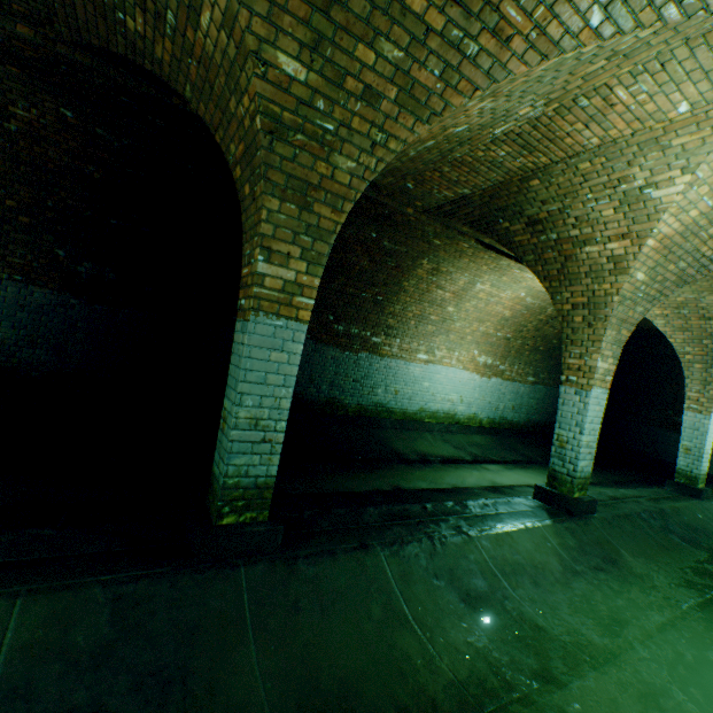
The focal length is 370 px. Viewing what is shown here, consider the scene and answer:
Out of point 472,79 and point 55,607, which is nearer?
point 55,607

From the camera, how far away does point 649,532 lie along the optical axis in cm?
568

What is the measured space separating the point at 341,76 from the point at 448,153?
95.7 inches

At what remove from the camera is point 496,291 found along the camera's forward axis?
32.2 feet

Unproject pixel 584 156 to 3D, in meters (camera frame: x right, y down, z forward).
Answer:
(2.56, -2.24, 4.10)

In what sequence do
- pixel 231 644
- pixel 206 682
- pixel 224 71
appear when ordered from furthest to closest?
pixel 224 71
pixel 231 644
pixel 206 682

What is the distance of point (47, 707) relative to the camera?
5.88 ft

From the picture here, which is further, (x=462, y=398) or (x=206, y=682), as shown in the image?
(x=462, y=398)

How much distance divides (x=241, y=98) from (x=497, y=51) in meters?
1.83

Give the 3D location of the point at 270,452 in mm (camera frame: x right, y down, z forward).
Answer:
(-695, 777, 2972)

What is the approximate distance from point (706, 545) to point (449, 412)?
594cm

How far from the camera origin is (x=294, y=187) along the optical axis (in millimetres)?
2723

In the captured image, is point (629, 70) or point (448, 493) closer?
point (629, 70)

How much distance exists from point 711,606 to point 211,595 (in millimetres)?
5686

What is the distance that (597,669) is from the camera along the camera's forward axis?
9.89ft

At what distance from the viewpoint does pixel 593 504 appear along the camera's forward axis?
549cm

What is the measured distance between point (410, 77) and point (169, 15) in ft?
6.13

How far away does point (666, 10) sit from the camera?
2408 mm

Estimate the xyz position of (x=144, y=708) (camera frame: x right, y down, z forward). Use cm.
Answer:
(-109, 180, 190)

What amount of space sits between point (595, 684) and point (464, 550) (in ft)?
4.29

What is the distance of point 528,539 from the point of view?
14.3 feet

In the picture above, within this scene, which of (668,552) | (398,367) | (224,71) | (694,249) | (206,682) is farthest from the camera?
(398,367)

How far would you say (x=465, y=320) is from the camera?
10.5 metres
